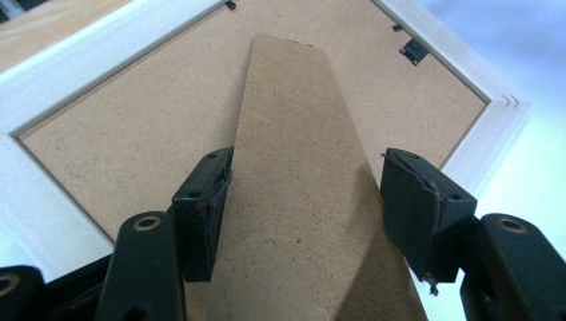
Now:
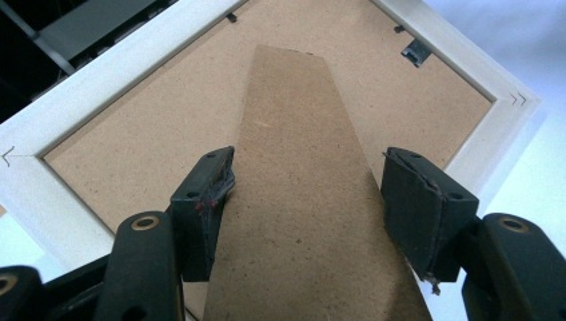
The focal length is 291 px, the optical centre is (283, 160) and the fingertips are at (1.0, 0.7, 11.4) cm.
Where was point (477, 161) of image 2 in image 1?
[474, 159]
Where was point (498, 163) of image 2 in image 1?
[493, 163]
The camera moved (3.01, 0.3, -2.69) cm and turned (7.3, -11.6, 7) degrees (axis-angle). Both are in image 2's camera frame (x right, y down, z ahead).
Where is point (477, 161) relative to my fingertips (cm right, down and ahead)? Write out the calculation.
Same point in image 1: (474, 159)
Lens distortion: small
With the camera's turn undone = (474, 159) rotated by (-7.3, 11.6, -7) degrees = (574, 168)
Parallax in x = 574 - 477 = 97 px
Pixels from centre = 574 - 283 = 291 px
Depth = (focal length · move right - pixels from centre · move ahead) / parallax = (291 · 3.01 - 291 · (-2.69)) / 97 = (875.91 - (-782.79)) / 97 = 1658.7 / 97 = 17.1 cm
Right of the camera = (x - centre x) · depth / focal length = (477 - 283) · 17.1 / 291 = 11.4 cm
Down from the camera = (y - centre y) · depth / focal length = (161 - 160) · 17.1 / 291 = 0.1 cm
From the fingertips = (right, down, depth) - fingertips = (11.4, 0.1, 17.1) - (1.0, 0.7, 11.4) = (10.4, -0.6, 5.7) cm
If I closed now, would that point be between the fingertips? no
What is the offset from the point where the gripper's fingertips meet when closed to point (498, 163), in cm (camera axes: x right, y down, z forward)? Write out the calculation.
Same point in image 1: (493, 163)
Lens distortion: small
With the camera's turn undone = (493, 163) rotated by (-7.3, 11.6, -7) degrees = (602, 170)
Parallax in x = 602 - 498 = 104 px
Pixels from centre = 602 - 283 = 319 px
Depth = (focal length · move right - pixels from centre · move ahead) / parallax = (291 · 3.01 - 319 · (-2.69)) / 104 = (875.91 - (-858.11)) / 104 = 1734.02 / 104 = 16.7 cm
Right of the camera = (x - centre x) · depth / focal length = (498 - 283) · 16.7 / 291 = 12.3 cm
Down from the camera = (y - centre y) · depth / focal length = (163 - 160) · 16.7 / 291 = 0.2 cm
From the fingertips = (right, down, depth) - fingertips = (12.3, 0.2, 16.7) - (1.0, 0.7, 11.4) = (11.3, -0.5, 5.3) cm
If I closed now, would that point be between the fingertips? no
